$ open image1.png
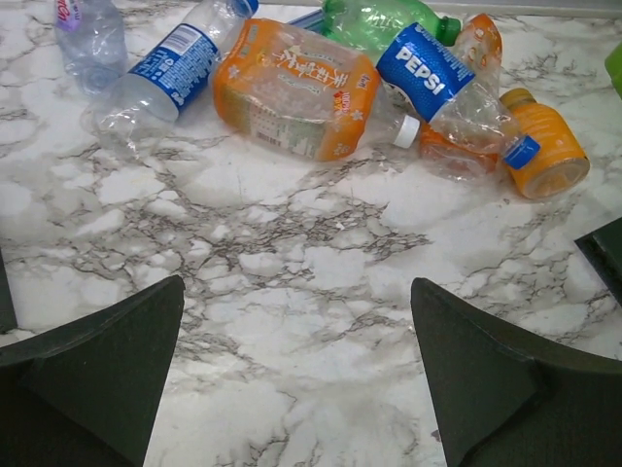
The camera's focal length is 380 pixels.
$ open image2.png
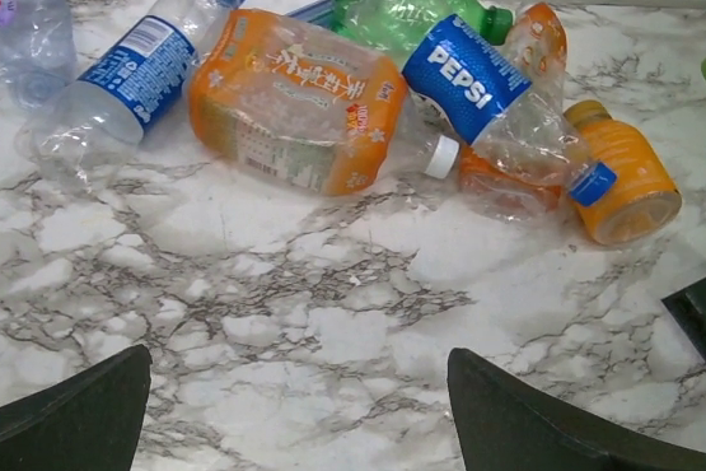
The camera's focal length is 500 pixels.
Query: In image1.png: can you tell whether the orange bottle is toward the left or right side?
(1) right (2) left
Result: (1)
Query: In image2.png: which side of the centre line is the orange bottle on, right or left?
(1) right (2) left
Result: (1)
